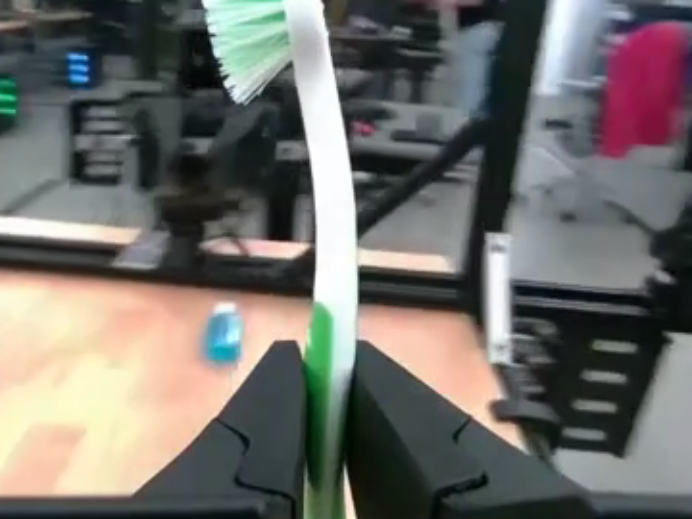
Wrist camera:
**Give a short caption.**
Robot gripper holding a green-bristled brush

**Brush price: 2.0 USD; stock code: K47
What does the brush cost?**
The brush costs 2.0 USD.

**What's the front-to-back distance from the surface at (195, 446) to the surface at (596, 16), relative to the camera? Use a full sentence.**
The distance from the camera to the surface at (596, 16) exceeds that to the surface at (195, 446) by 183.9 inches.

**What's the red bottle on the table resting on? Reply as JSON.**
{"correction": "The bottle is blue, not red", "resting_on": "a salmon-coloured tabletop"}

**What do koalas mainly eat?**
Eucalyptus leaves

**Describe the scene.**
A black gripper holds a white and green brush upright above a salmon-coloured tabletop with a small blue bottle on it. Behind the table is a black frame, and beyond it a blurry, cluttered workspace with a bright pink cloth-like item at the right.

**The surface at (596, 16) to the green-bristled toothbrush @ (327, 135), how far? Use a full sentence.**
The distance from the surface at (596, 16) to the green-bristled toothbrush @ (327, 135) is 207.3 inches.

